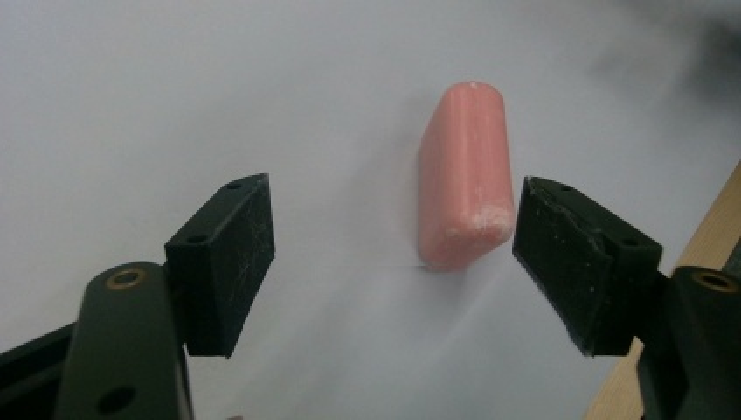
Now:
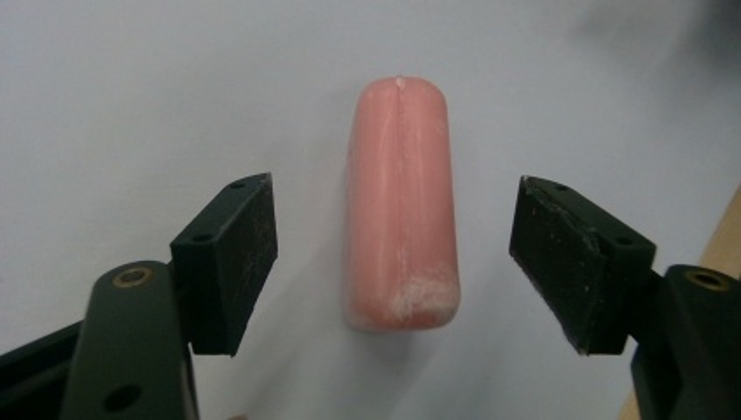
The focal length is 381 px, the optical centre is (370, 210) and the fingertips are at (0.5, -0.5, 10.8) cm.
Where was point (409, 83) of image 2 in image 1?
[480, 87]
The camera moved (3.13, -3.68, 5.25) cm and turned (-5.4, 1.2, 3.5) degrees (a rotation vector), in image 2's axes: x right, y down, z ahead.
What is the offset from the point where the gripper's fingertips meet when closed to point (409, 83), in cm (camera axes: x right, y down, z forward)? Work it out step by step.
In image 1: (480, 87)
Lens distortion: small
Corrected for the turn = (480, 87) rotated by (5.4, -1.2, -3.5) degrees = (466, 40)
Shift in x = 466 - 409 = 57 px
Pixels from centre = 466 - 370 = 96 px
Depth = (focal length × move right - pixels from centre × move ahead) / shift = (381 × 3.13 - 96 × 5.25) / 57 = (1192.53 - 504) / 57 = 688.53 / 57 = 12.1 cm
Right of the camera = (x - centre x) × depth / focal length = (409 - 370) × 12.1 / 381 = 1.2 cm
Down from the camera = (y - centre y) × depth / focal length = (83 - 210) × 12.1 / 381 = -4.0 cm
From the fingertips = (right, down, depth) - fingertips = (1.2, -4.0, 12.1) - (0.5, -0.5, 10.8) = (0.7, -3.5, 1.3) cm
Between the fingers? no
